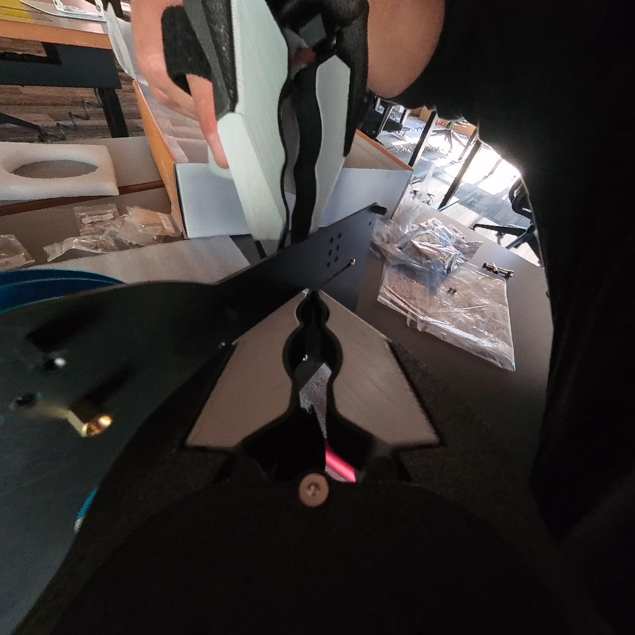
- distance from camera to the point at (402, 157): 307 centimetres
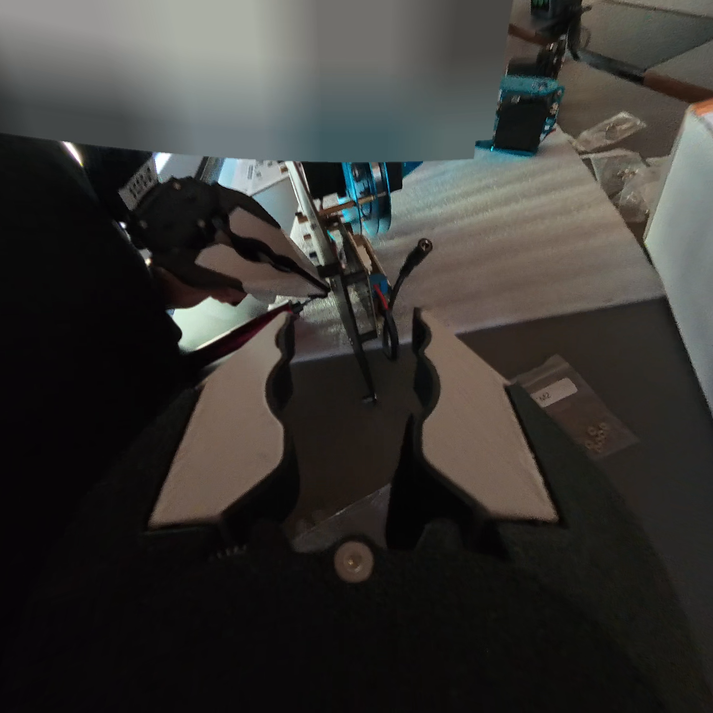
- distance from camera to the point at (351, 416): 25 centimetres
